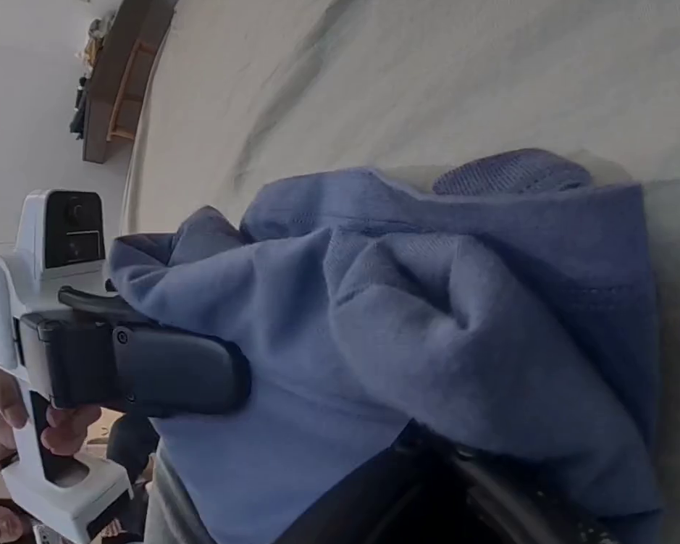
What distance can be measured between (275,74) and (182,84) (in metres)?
0.459

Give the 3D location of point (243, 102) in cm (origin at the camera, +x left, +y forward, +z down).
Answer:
(8.2, 30.8, -13.0)

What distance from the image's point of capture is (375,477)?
8.0 cm

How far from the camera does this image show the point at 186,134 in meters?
0.496

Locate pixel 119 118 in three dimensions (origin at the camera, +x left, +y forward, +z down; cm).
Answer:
(94.4, 150.3, -58.6)

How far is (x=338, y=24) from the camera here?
0.661 ft

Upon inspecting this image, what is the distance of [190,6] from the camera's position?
0.863 metres

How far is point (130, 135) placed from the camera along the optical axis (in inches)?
59.88

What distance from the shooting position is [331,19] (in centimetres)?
20.8

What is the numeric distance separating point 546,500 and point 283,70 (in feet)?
0.872

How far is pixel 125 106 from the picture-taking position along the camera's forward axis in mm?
1506

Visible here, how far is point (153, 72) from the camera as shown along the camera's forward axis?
1289mm

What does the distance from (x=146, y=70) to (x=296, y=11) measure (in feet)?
5.439

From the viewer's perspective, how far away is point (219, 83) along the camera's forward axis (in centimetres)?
39.3

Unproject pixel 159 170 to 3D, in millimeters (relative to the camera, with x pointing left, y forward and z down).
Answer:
(313, 656, -160)
